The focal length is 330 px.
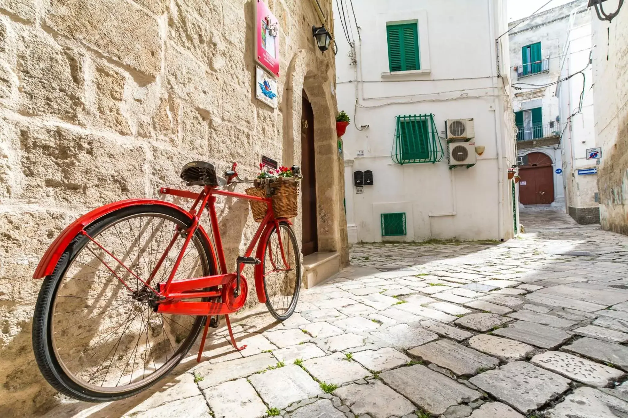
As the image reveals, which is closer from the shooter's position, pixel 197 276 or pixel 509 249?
pixel 197 276

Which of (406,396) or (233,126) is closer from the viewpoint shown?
(406,396)

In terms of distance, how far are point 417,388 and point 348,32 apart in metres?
8.97

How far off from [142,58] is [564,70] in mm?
20062

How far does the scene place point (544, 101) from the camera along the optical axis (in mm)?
20078

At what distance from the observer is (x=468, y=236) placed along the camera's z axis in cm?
822

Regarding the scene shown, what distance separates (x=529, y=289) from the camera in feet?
9.98

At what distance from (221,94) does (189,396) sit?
186cm

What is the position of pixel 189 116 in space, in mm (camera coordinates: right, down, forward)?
(-767, -570, 2025)

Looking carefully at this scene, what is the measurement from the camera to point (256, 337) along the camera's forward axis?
6.82ft

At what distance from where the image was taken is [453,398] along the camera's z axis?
4.38 feet

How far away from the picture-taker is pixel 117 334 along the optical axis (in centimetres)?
158

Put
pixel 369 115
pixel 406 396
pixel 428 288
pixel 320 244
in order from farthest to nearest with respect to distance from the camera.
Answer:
pixel 369 115, pixel 320 244, pixel 428 288, pixel 406 396

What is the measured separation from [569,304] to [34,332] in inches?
127

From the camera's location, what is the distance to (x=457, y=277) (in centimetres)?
378

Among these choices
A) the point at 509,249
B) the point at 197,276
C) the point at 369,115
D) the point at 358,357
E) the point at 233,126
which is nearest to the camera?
the point at 358,357

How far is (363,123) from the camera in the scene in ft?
28.6

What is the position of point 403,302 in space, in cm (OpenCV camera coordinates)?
(76, 79, 280)

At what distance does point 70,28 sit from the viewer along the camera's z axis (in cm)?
140

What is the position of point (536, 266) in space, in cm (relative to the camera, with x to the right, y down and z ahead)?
(289, 75, 429)

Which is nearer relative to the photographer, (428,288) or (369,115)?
(428,288)

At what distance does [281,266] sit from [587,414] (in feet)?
6.91

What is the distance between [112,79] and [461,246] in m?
7.09
